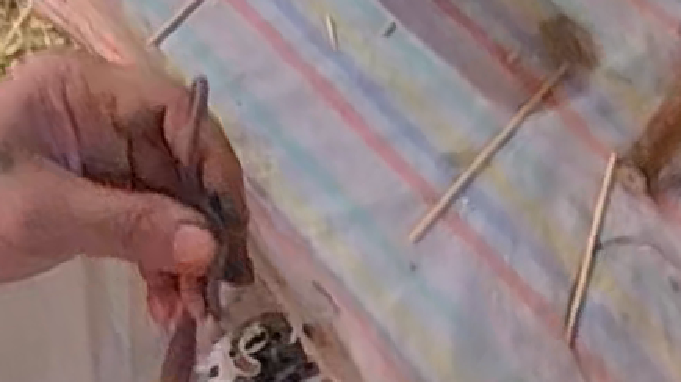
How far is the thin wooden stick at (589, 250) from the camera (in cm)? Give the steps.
Edges: (614, 153), (566, 343)
Physical size across the view ~ 9.5 cm
Size in the image = sqrt((614 - 566)**2 + (343 - 153)**2) = 196 px
Focal length ~ 990 px
Depth = focal length * physical size / size in the image = 990 * 9.5 / 196 = 48.0 cm
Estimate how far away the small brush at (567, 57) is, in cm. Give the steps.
Edges: (595, 48), (408, 237)
Physical size across the view ~ 13.9 cm
Size in the image = sqrt((595 - 408)**2 + (237 - 48)**2) = 266 px
Depth = focal length * physical size / size in the image = 990 * 13.9 / 266 = 51.7 cm
